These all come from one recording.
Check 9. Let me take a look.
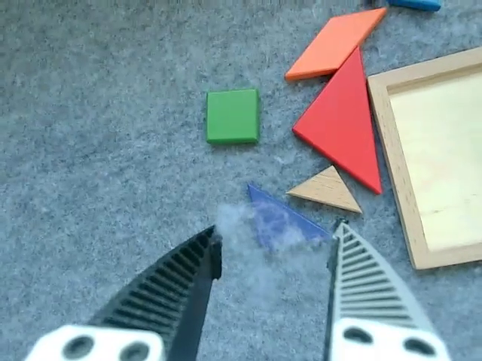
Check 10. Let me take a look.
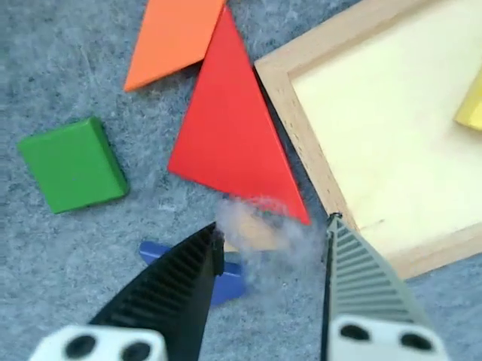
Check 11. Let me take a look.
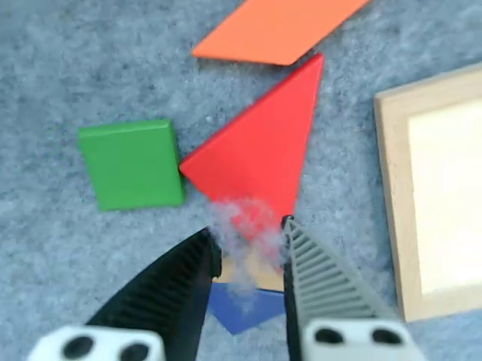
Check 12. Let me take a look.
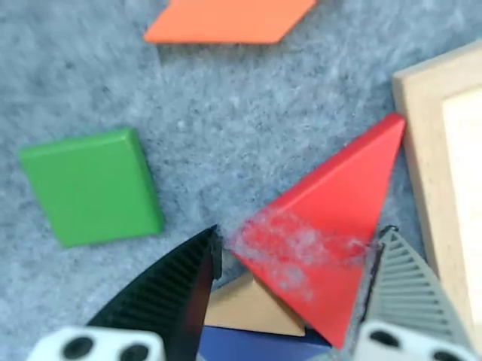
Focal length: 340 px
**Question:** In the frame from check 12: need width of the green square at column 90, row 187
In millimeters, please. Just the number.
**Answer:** 35

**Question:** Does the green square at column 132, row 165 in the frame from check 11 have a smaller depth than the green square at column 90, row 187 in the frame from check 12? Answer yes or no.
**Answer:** No

